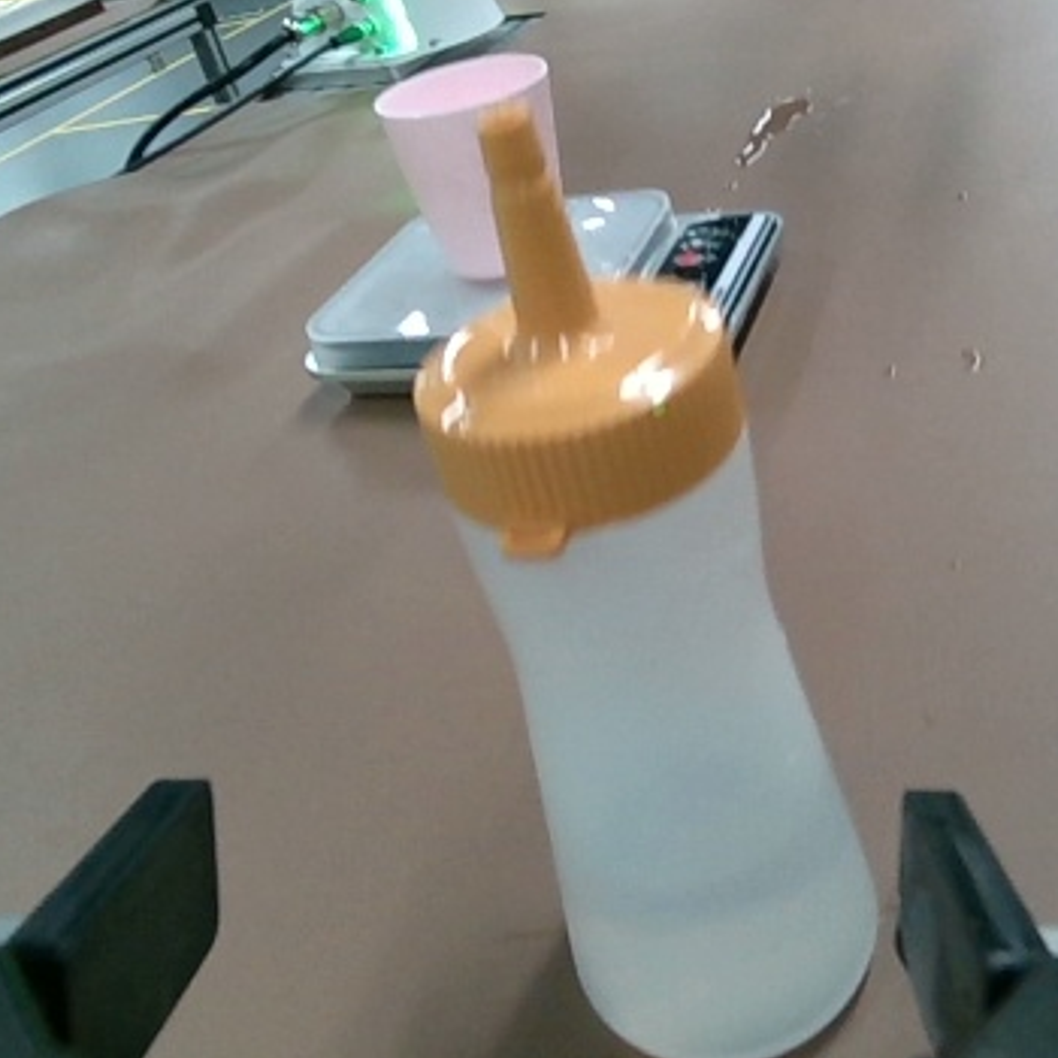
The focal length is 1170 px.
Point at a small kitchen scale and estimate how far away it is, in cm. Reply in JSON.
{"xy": [406, 303], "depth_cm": 53.4}
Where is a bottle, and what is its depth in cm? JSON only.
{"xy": [581, 412], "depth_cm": 17.5}
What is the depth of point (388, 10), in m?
1.054
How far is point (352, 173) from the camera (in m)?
0.844
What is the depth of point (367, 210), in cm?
77.1
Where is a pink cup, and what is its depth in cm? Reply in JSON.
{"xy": [433, 110], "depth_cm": 51.8}
